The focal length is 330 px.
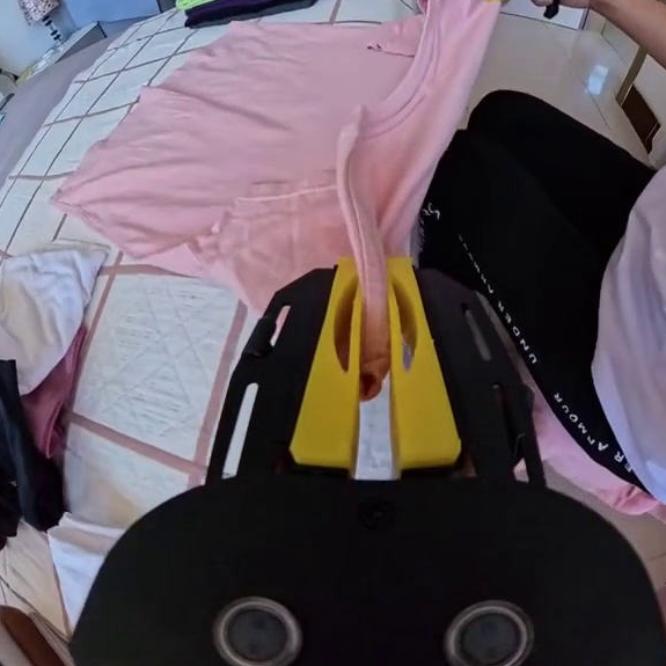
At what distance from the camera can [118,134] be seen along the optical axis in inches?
15.77

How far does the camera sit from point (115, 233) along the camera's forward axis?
338 millimetres

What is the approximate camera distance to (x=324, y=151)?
1.002ft

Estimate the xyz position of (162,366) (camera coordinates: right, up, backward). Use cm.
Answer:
(-15.6, -3.6, -28.2)

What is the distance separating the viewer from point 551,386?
0.990 ft

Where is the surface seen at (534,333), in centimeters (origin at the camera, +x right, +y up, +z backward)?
(21.3, -0.8, -30.7)

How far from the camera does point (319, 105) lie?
33.1cm

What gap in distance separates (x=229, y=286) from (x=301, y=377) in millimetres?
226

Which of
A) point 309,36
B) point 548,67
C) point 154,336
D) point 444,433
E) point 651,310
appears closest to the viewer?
point 444,433

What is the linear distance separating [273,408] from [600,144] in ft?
1.624

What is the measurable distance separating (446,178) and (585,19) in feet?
7.125

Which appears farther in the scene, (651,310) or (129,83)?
(129,83)

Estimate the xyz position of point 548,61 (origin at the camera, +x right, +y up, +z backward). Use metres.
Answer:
(1.046, 1.259, -0.966)

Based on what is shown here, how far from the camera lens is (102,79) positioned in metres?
0.531

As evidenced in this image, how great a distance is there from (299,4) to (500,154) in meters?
0.550

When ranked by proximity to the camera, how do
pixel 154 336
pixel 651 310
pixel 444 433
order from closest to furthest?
pixel 444 433, pixel 651 310, pixel 154 336

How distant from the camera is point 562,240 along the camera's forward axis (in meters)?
0.281

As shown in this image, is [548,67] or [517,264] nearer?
[517,264]

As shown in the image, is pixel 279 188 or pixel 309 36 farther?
pixel 309 36

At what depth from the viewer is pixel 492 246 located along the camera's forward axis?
1.080 feet

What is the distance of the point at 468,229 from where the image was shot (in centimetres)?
35.1

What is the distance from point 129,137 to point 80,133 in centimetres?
22.6

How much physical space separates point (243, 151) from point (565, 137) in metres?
0.413
